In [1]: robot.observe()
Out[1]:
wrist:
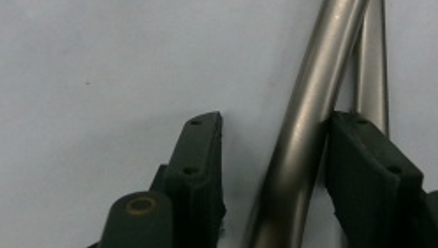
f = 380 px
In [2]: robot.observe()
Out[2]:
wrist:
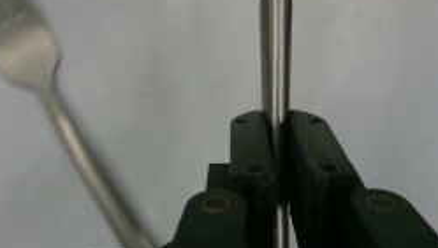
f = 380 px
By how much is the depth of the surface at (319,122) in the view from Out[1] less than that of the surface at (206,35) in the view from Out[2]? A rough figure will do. 5 cm.
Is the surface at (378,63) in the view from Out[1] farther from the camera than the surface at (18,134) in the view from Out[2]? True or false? False.
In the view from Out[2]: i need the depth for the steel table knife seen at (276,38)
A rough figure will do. 9 cm.
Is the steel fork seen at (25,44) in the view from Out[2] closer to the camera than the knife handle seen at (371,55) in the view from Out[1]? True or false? False.
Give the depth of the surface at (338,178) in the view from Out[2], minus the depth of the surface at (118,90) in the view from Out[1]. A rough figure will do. -4 cm.
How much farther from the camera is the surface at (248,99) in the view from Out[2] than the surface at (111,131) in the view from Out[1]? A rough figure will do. 4 cm.
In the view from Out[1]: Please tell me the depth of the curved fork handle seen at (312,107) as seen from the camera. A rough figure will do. 10 cm.
